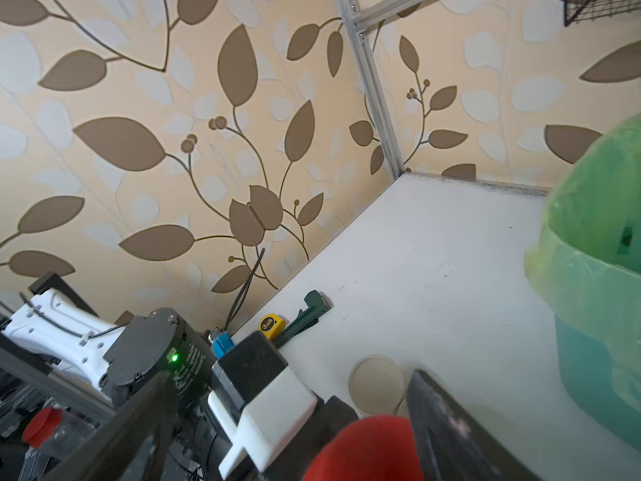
Does the end effector need a leftward or rightward shift to align with the mint-green bin @ (598, 261)?
right
How far forward is the mint-green bin @ (598, 261), measured from the fingertips along where the gripper points? Give it in centimetres. Roughly is fine. Leave out the unit.
10
